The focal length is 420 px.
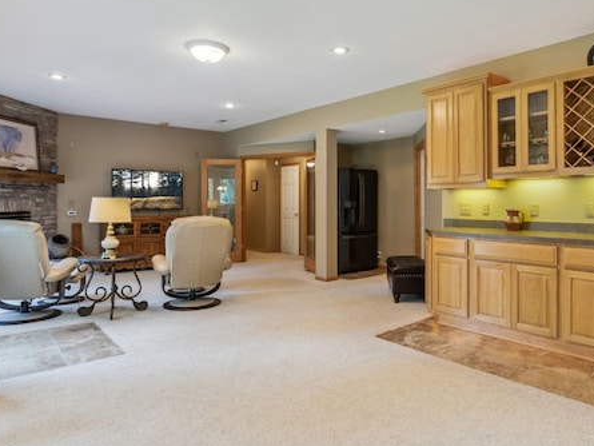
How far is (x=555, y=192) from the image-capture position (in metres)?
3.68

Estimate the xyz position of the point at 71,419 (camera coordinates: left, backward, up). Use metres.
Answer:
(1.26, -2.61, -1.11)

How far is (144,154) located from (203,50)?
4.84 meters

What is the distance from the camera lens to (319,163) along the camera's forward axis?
652cm

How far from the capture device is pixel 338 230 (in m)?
6.72

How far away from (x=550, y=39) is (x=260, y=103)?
161 inches

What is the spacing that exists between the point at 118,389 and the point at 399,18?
340cm

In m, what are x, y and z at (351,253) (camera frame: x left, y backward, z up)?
(-0.93, -6.95, -0.49)

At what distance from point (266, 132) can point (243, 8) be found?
4.53 m

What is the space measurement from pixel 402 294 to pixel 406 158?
110 inches

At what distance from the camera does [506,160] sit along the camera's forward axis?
12.5ft

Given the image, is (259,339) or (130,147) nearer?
(259,339)

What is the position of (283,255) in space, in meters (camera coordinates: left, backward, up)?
(0.26, -9.74, -0.73)

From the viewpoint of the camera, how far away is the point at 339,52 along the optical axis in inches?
160

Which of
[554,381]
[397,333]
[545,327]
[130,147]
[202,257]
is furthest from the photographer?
[130,147]

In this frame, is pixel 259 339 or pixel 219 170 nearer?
pixel 259 339

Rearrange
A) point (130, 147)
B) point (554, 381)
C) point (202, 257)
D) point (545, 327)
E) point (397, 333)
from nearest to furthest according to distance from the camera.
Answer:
point (554, 381)
point (545, 327)
point (397, 333)
point (202, 257)
point (130, 147)

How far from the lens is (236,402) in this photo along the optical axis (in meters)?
2.70

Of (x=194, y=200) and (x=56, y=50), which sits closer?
(x=56, y=50)

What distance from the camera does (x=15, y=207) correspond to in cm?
670

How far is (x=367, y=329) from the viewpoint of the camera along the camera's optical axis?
13.3ft

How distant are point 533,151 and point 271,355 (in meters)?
2.90

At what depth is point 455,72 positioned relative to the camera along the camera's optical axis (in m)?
4.41
